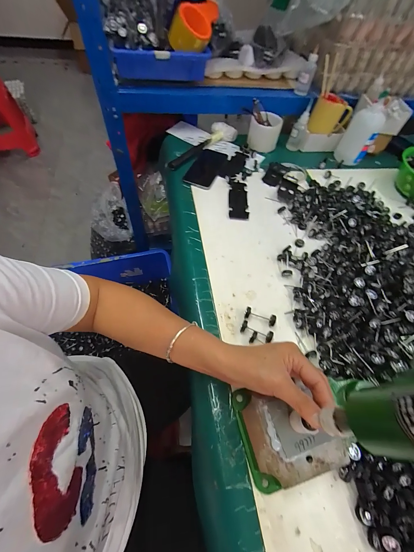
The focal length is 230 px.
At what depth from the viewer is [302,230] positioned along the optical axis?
0.540 metres

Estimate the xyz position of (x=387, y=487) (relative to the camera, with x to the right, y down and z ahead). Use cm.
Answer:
(22.1, 25.8, 28.3)

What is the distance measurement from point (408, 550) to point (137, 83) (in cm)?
97.2

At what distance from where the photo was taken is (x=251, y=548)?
26.1cm

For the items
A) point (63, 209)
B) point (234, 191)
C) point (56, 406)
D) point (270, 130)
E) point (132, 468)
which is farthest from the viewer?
point (63, 209)

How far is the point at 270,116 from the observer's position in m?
0.660

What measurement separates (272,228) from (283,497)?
1.502 feet

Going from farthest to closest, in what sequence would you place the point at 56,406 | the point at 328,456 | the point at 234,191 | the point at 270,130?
1. the point at 270,130
2. the point at 234,191
3. the point at 328,456
4. the point at 56,406

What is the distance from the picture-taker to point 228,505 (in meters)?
0.281

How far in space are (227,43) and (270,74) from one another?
14.9 centimetres

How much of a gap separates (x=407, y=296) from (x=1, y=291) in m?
0.551

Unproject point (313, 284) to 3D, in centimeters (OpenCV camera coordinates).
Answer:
(19.9, 1.7, 43.4)

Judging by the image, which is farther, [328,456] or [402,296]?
[402,296]

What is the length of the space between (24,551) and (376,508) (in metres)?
0.360

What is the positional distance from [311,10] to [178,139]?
0.440 m

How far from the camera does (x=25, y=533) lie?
16.2 centimetres

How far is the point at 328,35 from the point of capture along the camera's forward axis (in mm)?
632

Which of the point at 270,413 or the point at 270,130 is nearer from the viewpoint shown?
the point at 270,413

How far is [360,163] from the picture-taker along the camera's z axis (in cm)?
71.8

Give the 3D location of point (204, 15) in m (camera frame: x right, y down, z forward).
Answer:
(-0.007, -0.667, 0.594)

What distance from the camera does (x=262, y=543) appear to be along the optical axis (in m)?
0.264

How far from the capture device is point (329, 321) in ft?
1.315

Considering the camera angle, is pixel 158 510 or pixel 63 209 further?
pixel 63 209
